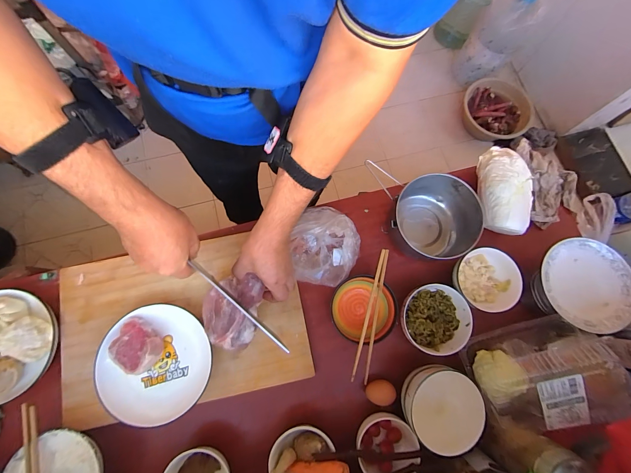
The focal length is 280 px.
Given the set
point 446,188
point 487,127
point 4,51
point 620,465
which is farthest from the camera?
point 487,127

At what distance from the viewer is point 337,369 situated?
56.6 cm

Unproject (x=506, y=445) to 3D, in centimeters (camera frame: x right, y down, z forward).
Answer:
(30.7, 33.6, 45.3)

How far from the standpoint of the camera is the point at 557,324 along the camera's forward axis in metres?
0.512

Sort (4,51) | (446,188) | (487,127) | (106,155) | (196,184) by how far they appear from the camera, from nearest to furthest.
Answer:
(4,51) < (106,155) < (446,188) < (196,184) < (487,127)

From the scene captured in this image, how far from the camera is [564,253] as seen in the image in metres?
0.529

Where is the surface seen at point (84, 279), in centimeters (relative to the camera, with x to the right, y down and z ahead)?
(-46.4, 8.6, 56.8)

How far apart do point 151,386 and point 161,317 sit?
0.406ft

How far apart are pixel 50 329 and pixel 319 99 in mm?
654

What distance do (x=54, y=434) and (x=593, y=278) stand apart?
3.270ft

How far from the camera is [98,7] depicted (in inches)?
8.08

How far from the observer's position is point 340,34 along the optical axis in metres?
0.275

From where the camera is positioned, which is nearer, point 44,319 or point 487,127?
point 44,319

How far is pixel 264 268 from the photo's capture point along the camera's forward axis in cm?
43.1

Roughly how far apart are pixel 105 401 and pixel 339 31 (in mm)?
661

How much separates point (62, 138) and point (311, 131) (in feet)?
0.770

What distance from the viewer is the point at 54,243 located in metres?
1.391

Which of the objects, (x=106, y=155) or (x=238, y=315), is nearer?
(x=106, y=155)

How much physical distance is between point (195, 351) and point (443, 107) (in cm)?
167.4

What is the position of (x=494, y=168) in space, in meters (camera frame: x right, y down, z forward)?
(0.366, -0.140, 0.577)

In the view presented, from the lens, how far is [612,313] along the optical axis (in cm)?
50.2

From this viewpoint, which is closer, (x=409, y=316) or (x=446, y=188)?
(x=409, y=316)

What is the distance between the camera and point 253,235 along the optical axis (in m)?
0.420
